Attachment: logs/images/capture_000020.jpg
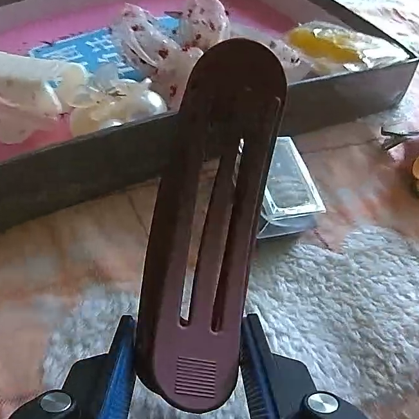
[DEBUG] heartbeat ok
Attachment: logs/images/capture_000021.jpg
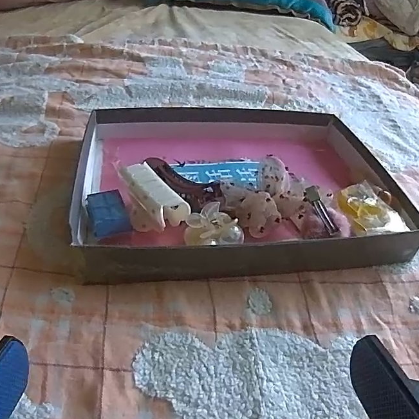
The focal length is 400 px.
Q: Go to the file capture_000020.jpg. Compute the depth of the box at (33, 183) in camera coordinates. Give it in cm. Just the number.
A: 14.7
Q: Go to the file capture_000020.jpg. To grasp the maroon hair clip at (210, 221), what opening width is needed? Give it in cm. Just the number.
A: 3.1
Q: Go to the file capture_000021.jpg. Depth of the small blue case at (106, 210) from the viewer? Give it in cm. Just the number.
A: 31.5
